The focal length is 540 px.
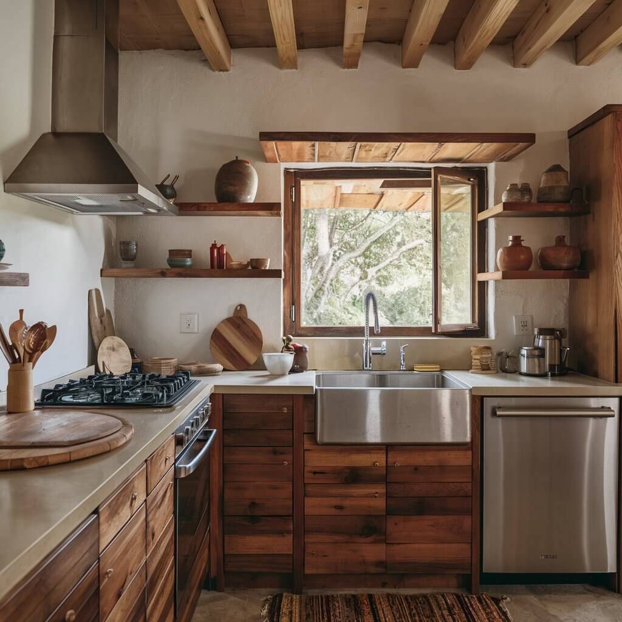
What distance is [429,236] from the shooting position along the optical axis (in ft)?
11.4

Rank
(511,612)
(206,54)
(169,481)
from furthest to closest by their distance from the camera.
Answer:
(206,54) → (511,612) → (169,481)

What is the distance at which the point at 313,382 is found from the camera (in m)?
2.51

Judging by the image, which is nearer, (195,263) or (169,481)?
(169,481)

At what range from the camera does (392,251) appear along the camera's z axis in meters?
3.49

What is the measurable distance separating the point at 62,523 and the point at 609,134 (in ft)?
8.90

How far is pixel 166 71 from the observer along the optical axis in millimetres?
2990

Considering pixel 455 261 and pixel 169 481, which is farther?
pixel 455 261

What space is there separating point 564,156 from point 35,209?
2658mm

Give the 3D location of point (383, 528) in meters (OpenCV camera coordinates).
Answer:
(0.32, 0.96, 2.41)

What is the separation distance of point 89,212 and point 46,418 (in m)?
1.13

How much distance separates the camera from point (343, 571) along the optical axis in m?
2.42

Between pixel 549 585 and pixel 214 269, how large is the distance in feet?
7.25

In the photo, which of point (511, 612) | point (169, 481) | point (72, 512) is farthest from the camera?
point (511, 612)

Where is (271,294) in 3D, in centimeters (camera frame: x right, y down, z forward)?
(-22, -9, 301)

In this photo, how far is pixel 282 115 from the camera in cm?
299

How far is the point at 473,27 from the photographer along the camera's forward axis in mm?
2600

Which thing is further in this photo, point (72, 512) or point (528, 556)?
point (528, 556)

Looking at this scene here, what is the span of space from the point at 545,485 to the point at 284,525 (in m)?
1.17

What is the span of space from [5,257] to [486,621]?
2329 millimetres

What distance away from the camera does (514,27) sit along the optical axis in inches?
110

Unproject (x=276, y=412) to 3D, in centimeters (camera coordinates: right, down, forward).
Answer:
(-15, 45, 242)

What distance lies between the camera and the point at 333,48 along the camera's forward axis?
2.99m
